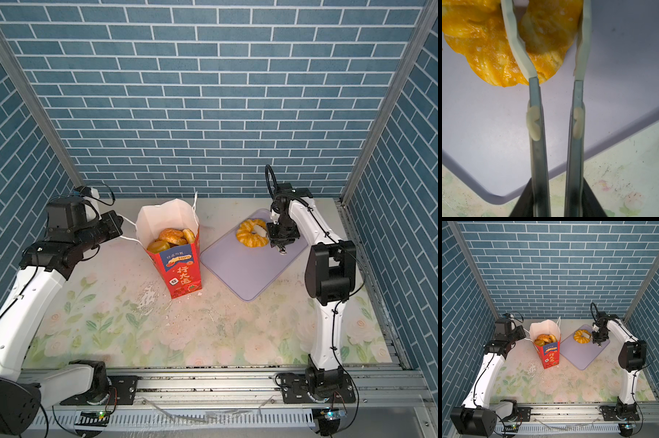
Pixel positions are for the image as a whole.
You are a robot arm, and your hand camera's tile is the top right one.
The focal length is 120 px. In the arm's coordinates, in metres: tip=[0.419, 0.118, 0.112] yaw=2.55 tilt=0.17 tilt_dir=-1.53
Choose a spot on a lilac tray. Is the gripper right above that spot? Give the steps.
Lilac tray: pixel (473, 122)
Going straight down, the gripper lands at: (560, 128)
Error right in the image ~ -0.135 m
Error up in the image ~ 0.005 m
Image right, in the arm's axes = (cos(yaw), sin(yaw)) = (cos(2.55), sin(2.55)) = (-0.830, 0.558)
Image up, in the arm's axes = (-sin(yaw), cos(yaw)) = (-0.558, -0.830)
Move = error right * image right + error up * image up = -0.135 * (-0.830, 0.558) + 0.005 * (-0.558, -0.830) = (0.109, -0.079) m
Goal = tip + move = (0.419, 0.118) + (0.109, -0.079) = (0.528, 0.039) m
Distance to move = sqrt(0.109**2 + (-0.079)**2) = 0.135 m
Lined up (within 0.02 m)? 0.135 >= 0.02, so no
